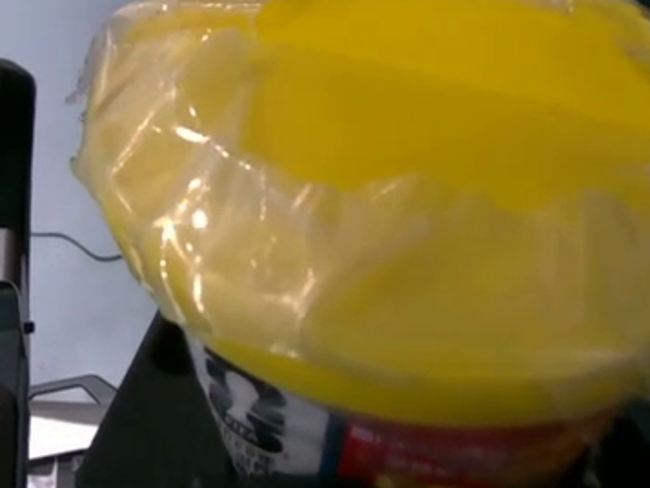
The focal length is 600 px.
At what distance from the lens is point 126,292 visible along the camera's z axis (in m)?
1.253

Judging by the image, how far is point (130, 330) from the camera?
3.980 feet

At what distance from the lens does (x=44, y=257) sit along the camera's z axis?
4.251 ft

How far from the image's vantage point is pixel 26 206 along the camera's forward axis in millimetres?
502

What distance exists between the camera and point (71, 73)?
1.504 meters

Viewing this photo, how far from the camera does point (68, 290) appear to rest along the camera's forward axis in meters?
1.255
